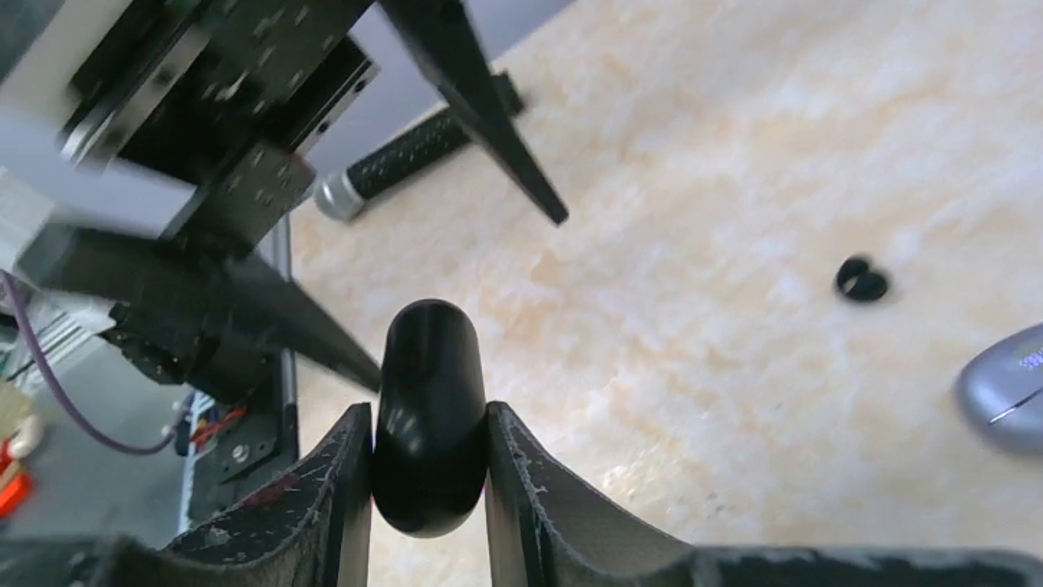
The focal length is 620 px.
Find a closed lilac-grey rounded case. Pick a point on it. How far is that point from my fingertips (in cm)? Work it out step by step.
Where the fingertips would meet: at (433, 417), depth ~ 14.9 cm
Closed lilac-grey rounded case: at (1013, 389), depth ~ 24.4 cm
Ahead = object depth - fingertip depth = 24.4 - 14.9 = 9.5 cm
Right of the fingertips ~ 22.8 cm
Down from the fingertips ~ 0.3 cm
Straight-line distance = sqrt(ahead**2 + right**2 + down**2) = sqrt(9.5**2 + 22.8**2 + 0.3**2) = 24.7 cm
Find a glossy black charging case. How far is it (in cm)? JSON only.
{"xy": [430, 400], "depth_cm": 12.7}
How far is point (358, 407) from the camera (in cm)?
13.9
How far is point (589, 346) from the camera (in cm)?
40.3
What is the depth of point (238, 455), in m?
0.518
